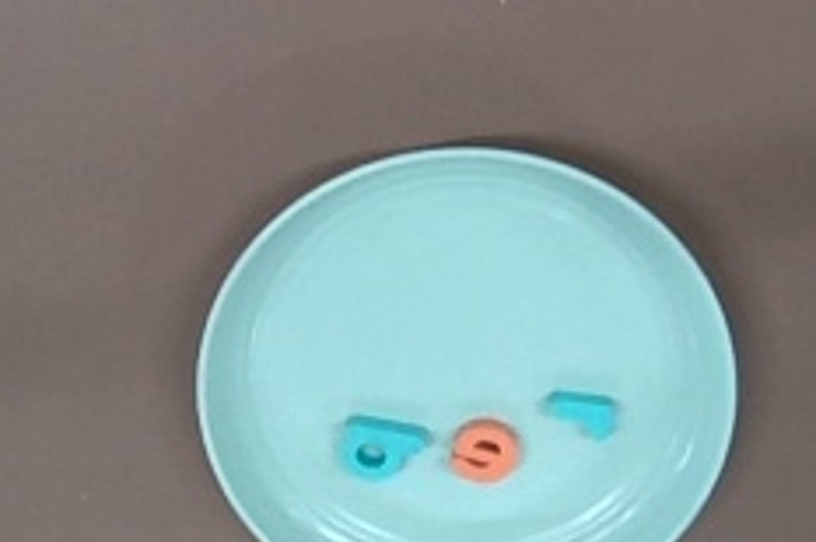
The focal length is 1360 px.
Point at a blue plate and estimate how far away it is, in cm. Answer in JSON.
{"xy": [436, 291], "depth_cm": 50.6}
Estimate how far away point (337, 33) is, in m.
0.477
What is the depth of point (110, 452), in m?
0.544
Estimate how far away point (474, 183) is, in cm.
48.6
